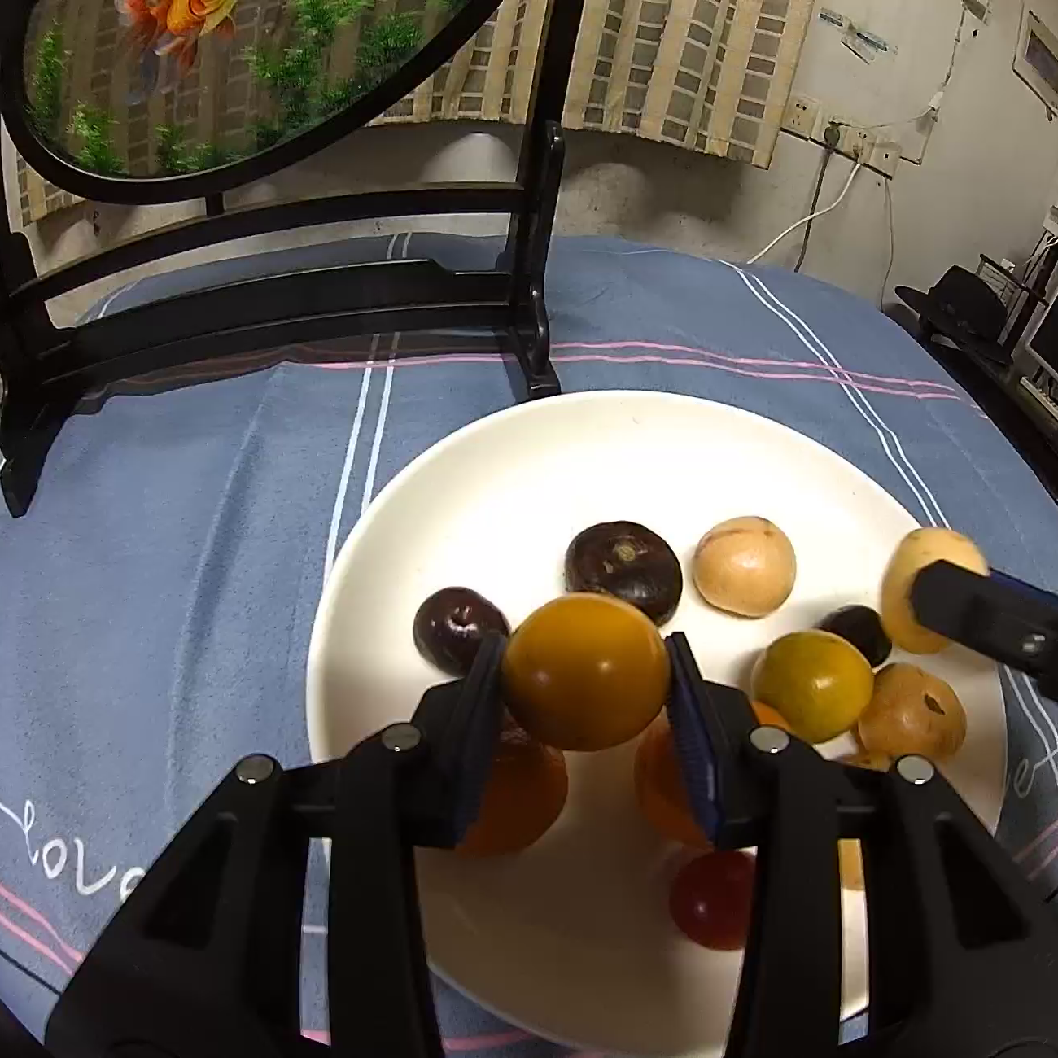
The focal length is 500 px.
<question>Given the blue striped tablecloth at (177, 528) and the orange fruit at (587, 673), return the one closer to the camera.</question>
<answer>the orange fruit</answer>
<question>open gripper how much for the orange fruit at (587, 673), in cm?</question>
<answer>3.5 cm</answer>
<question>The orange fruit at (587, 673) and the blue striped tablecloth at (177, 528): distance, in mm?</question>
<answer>194 mm</answer>
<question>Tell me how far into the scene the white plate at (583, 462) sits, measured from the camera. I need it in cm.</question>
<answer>21.0 cm</answer>
